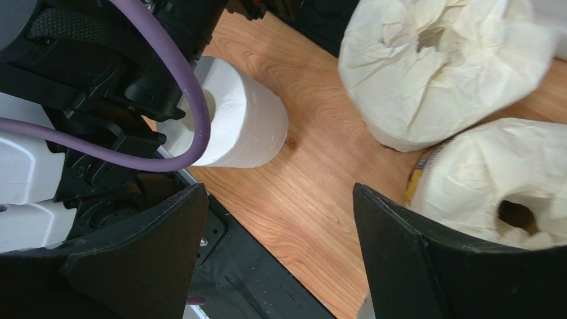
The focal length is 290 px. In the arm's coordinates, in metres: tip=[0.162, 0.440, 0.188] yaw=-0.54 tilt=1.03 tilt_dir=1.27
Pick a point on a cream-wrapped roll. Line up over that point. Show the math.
Cream-wrapped roll: pixel (444, 59)
Spot straight below the gripper: (339, 189)
Error right in the image ≈ 0.088 m
Error up in the image ≈ 0.077 m
Image right, in the arm's axes = (cos(yaw), sin(yaw)) = (cos(-0.54), sin(-0.54)) = (0.858, -0.514)
Image up, in the arm's axes = (-sin(yaw), cos(yaw)) = (0.514, 0.858)
Move = error right × image right + error up × image up = 0.088 × (0.858, -0.514) + 0.077 × (0.514, 0.858) = (0.115, 0.021) m
New position = tip + move = (0.162, 0.440) + (0.115, 0.021) = (0.277, 0.461) m
Distance to move = √(0.115² + 0.021²) = 0.117 m
Lined up to begin with (within 0.02 m)? 0.117 ≥ 0.02, so no
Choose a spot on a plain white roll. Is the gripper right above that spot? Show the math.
Plain white roll: pixel (246, 109)
Spot straight below the gripper: (339, 189)
Error right in the image ≈ -0.055 m
Error up in the image ≈ 0.067 m
Image right, in the arm's axes = (cos(yaw), sin(yaw)) = (cos(-0.54), sin(-0.54)) = (0.858, -0.514)
Image up, in the arm's axes = (-sin(yaw), cos(yaw)) = (0.514, 0.858)
Move = error right × image right + error up × image up = -0.055 × (0.858, -0.514) + 0.067 × (0.514, 0.858) = (-0.013, 0.086) m
New position = tip + move = (0.162, 0.440) + (-0.013, 0.086) = (0.149, 0.526) m
Distance to move = √((-0.013)² + 0.086²) = 0.087 m
Lined up (within 0.02 m)? 0.087 ≥ 0.02, so no
